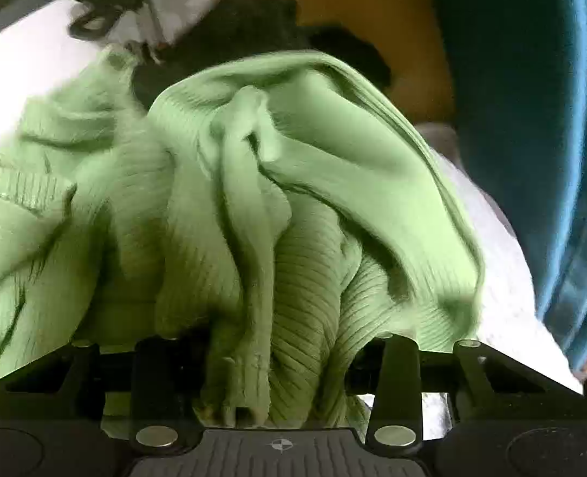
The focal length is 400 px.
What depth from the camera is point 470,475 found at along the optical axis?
0.148ft

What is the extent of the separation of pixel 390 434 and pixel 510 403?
24mm

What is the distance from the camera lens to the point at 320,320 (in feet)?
0.321

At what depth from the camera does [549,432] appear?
51 millimetres

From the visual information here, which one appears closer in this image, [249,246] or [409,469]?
[409,469]

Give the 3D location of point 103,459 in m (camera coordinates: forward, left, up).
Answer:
(0.047, 0.027, -0.032)

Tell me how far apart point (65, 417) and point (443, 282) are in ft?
0.316

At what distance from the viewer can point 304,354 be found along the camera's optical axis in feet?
0.318

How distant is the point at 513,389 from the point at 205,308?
0.236 ft

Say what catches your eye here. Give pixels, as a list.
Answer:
- black garment (253, 23)
- light green ribbed sweater (199, 191)

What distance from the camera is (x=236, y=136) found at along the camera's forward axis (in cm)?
10.4

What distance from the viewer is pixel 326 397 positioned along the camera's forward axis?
9.9 centimetres

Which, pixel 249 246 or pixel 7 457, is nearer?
pixel 7 457

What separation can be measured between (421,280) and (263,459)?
0.223 feet

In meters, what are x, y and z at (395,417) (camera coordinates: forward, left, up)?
(0.063, -0.017, -0.030)

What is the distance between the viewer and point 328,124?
10.9cm

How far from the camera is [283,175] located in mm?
106

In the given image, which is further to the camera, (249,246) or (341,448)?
(249,246)
